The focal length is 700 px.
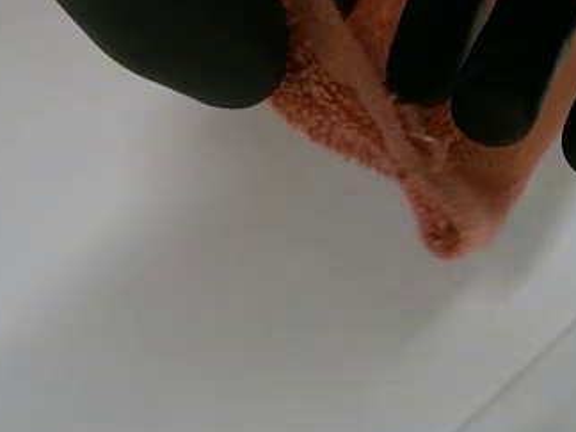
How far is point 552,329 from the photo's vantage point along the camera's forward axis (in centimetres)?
19.9

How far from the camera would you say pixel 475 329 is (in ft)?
0.655

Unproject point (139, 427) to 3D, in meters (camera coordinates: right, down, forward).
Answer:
(-0.039, 0.057, 0.203)

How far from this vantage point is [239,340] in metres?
0.203

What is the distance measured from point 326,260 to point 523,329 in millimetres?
61

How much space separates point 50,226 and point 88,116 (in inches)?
1.32

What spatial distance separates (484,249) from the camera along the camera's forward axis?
20.2cm

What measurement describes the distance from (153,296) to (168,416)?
0.033 metres

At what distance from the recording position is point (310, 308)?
203mm

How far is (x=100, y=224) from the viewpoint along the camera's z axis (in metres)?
0.210

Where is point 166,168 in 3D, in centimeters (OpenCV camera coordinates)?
(-3.5, -1.4, 21.1)

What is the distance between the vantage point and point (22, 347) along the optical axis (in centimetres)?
20.7

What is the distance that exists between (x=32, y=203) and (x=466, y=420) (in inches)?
5.43

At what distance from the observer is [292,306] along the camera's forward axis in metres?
0.203

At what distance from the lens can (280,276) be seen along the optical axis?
205mm

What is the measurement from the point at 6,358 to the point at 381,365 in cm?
10.3

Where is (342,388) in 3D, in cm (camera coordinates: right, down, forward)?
(1.6, 4.8, 20.0)

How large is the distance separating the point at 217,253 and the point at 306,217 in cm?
2.7
